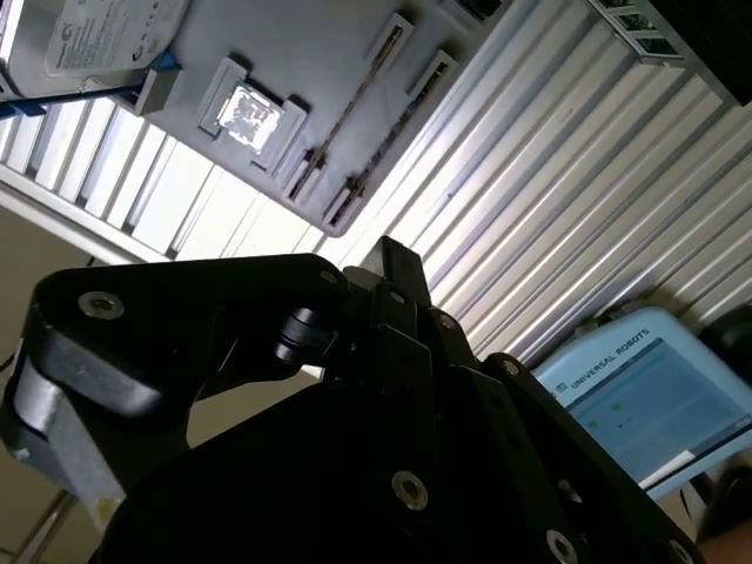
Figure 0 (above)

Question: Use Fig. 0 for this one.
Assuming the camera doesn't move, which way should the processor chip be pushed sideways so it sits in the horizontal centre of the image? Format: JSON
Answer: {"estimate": "right"}

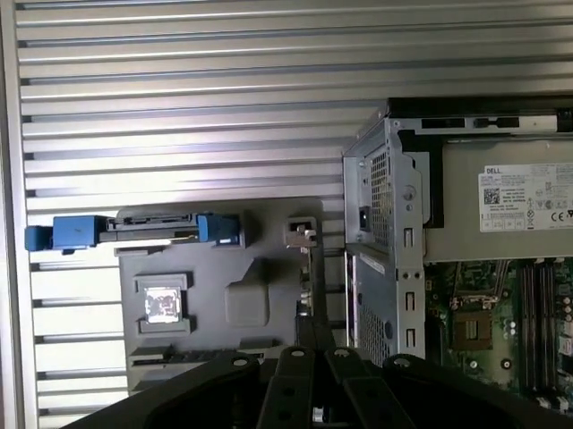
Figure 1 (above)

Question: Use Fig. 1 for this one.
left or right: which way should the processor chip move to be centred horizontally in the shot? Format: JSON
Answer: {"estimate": "right"}

